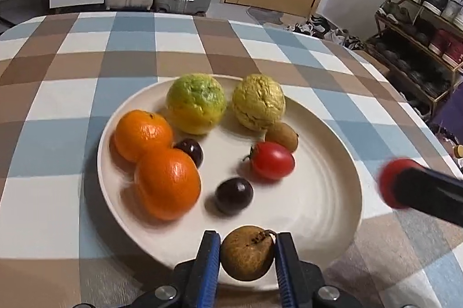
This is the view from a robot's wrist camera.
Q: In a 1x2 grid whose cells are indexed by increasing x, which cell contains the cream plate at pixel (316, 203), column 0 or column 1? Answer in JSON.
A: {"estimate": "column 1"}
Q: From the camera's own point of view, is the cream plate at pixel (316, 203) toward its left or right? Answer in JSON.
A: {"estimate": "right"}
